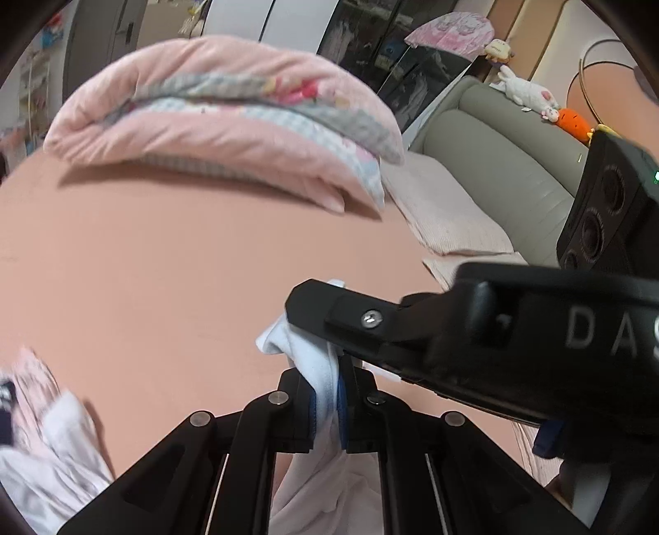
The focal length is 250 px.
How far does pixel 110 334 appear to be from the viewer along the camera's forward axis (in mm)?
248

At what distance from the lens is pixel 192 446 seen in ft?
0.178

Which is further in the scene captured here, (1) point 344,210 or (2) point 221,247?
(1) point 344,210

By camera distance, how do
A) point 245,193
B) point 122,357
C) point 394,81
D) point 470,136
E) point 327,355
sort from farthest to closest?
point 394,81, point 470,136, point 245,193, point 122,357, point 327,355

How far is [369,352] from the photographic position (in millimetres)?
76

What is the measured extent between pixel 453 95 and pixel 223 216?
4.127 feet

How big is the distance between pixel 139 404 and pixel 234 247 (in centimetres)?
29.6

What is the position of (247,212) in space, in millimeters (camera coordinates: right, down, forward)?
(-162, -142, 488)

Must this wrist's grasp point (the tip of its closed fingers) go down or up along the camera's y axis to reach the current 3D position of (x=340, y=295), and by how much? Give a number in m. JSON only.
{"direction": "up", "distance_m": 0.030}

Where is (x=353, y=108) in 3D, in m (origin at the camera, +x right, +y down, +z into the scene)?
(0.055, -0.359, 0.438)

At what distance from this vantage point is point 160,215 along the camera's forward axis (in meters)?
0.405

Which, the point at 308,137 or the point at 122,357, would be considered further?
the point at 308,137

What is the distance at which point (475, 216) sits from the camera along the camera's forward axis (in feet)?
2.461

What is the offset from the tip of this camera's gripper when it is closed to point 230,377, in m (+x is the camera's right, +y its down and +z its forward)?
(-0.120, 0.085, 0.155)

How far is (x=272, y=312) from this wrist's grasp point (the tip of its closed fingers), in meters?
0.250

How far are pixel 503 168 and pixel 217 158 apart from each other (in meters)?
0.966

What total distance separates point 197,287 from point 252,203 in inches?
9.50

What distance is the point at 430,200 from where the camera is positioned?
28.90 inches

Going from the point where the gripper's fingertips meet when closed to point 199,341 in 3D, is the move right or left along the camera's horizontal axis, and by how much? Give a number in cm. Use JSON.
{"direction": "left", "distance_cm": 16.8}

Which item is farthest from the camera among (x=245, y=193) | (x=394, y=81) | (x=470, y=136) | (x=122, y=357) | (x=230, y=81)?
(x=394, y=81)

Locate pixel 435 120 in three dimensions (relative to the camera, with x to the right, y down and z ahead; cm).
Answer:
(55.3, -82.5, 102.2)

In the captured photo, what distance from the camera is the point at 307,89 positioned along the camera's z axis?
0.394 meters

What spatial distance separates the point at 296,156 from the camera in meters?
0.428

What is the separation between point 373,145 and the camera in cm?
51.4

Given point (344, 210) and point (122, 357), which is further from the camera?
point (344, 210)

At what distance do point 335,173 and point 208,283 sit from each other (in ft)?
1.028

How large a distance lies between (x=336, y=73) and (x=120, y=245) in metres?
0.523
